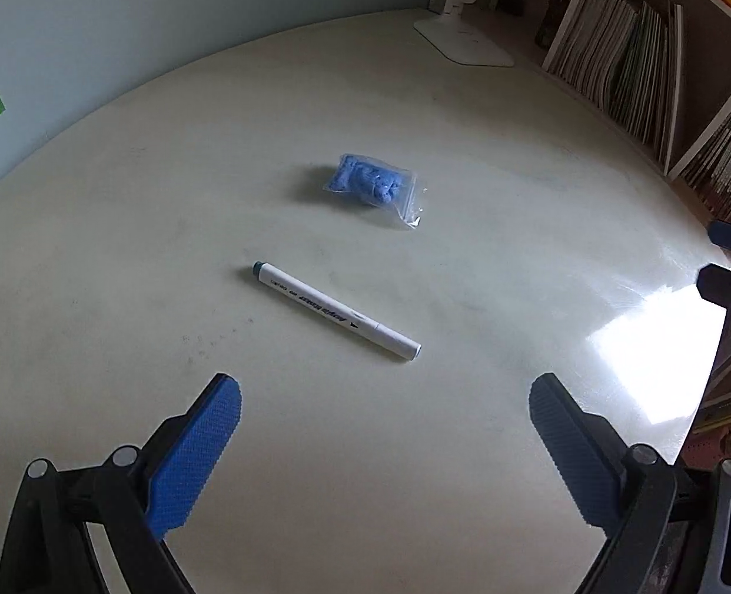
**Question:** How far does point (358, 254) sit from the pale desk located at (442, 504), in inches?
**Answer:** 6.7

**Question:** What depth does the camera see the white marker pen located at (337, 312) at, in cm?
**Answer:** 22.1

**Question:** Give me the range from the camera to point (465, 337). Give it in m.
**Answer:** 0.230

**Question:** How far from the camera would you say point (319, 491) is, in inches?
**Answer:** 7.0

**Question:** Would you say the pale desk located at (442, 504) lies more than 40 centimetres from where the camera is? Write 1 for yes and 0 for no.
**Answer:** 0

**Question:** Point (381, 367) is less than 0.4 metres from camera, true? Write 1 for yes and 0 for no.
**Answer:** 1

